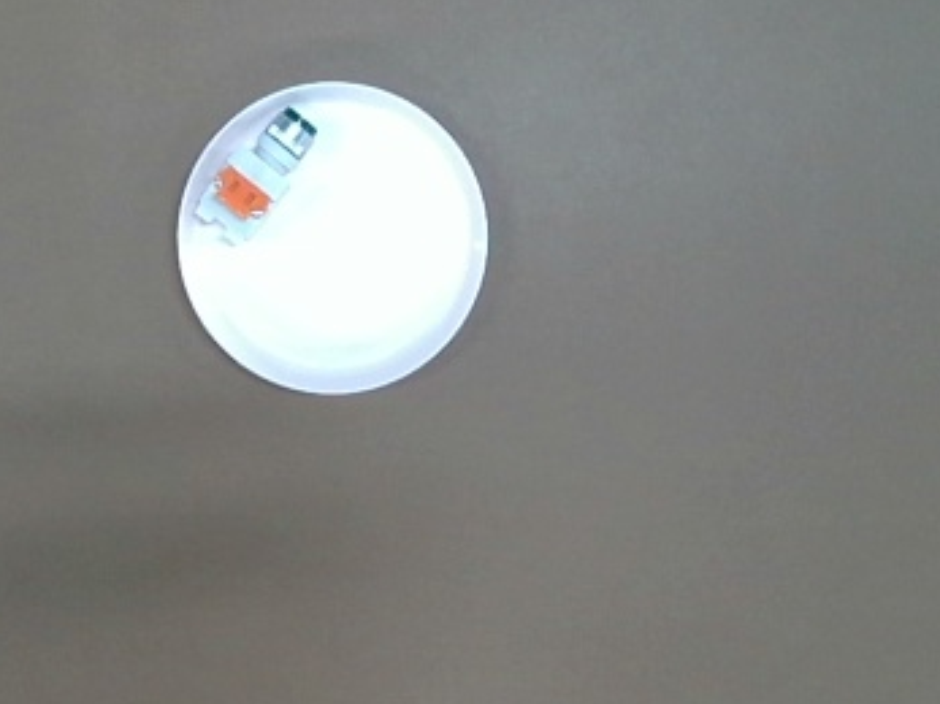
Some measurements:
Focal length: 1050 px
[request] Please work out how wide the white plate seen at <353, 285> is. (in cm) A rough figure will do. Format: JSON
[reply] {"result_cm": 18}
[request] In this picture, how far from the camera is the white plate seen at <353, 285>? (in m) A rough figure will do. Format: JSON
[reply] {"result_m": 0.64}
